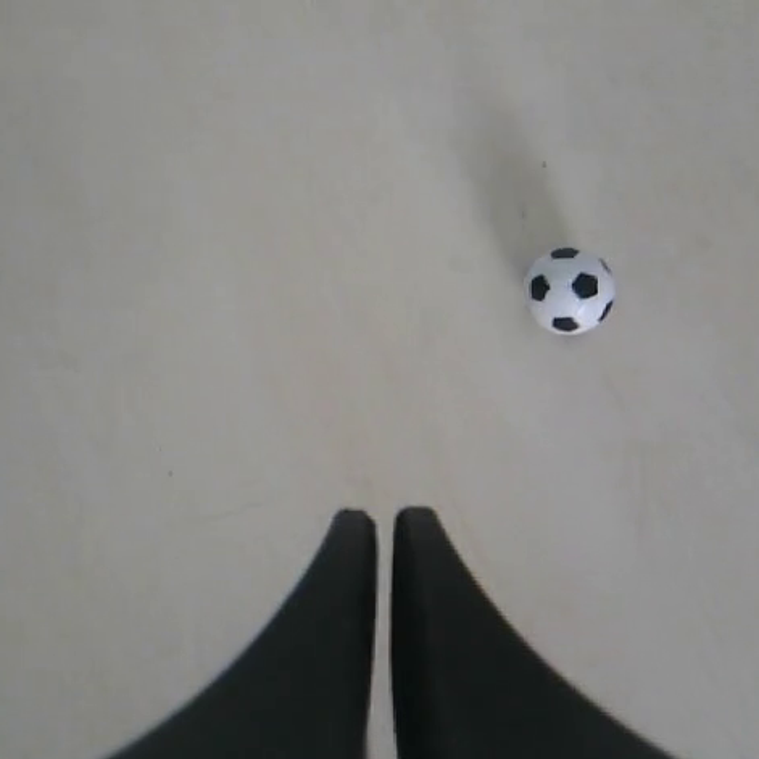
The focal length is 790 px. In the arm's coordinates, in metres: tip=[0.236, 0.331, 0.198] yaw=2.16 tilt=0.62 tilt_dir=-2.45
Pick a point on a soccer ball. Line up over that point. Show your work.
Soccer ball: at (571, 286)
Where the gripper would land: (414, 567)
Gap right in the picture: about 0.061 m
Gap up in the picture: about 0.106 m
Picture right, in the arm's axes = (cos(yaw), sin(yaw)) = (cos(2.16), sin(2.16)) = (-0.556, 0.831)
Picture up, in the arm's axes = (-sin(yaw), cos(yaw)) = (-0.831, -0.556)
Move = gap right * picture right + gap up * picture up = 0.061 * (-0.556, 0.831) + 0.106 * (-0.831, -0.556) = (-0.122, -0.008) m
Goal = tip + move = (0.236, 0.331) + (-0.122, -0.008) = (0.114, 0.323) m
Length of the move = sqrt((-0.122)^2 + (-0.008)^2) = 0.122 m
Lined up before moving (within 0.02 m)? 0.122 >= 0.02, so no
